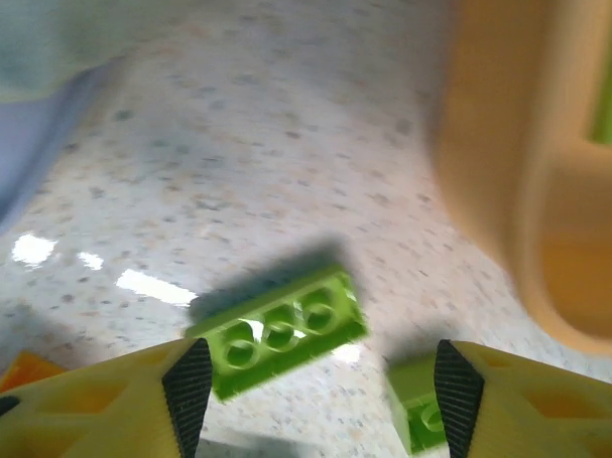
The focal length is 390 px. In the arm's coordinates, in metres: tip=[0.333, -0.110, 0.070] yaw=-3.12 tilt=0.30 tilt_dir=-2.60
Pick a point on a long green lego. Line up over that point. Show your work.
Long green lego: at (275, 329)
Going straight down, the gripper lands at: (282, 257)
Gap right in the image ≈ -0.005 m
Gap up in the image ≈ -0.028 m
Image right, in the arm's axes = (cos(yaw), sin(yaw)) = (cos(-3.12), sin(-3.12)) = (-1.000, -0.022)
Image up, in the arm's axes = (-sin(yaw), cos(yaw)) = (0.022, -1.000)
Move = gap right · image right + gap up · image up = -0.005 · (-1.000, -0.022) + (-0.028) · (0.022, -1.000) = (0.004, 0.028) m
Target = tip + move = (0.333, -0.110) + (0.004, 0.028) = (0.337, -0.082) m
Distance to move = √(0.004² + 0.028²) = 0.028 m
Lined up to begin with (within 0.02 m)? 0.028 ≥ 0.02, so no
